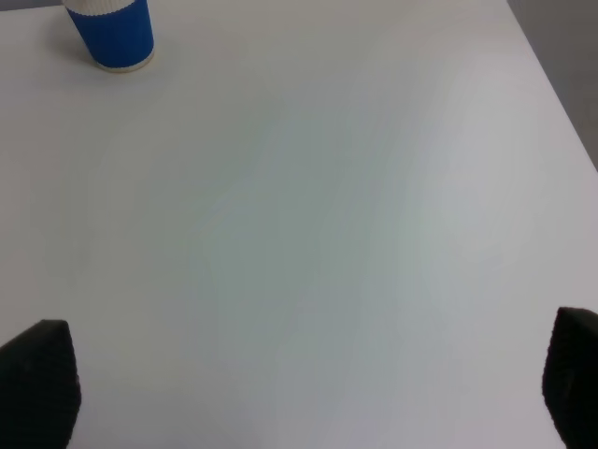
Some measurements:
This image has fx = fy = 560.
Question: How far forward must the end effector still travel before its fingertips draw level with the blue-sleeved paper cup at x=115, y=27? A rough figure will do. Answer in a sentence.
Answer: It's 0.40 metres.

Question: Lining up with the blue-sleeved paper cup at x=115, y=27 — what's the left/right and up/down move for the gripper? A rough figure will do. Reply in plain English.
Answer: Needs 0.15 metres left and 0.05 metres up to point at the blue-sleeved paper cup at x=115, y=27.

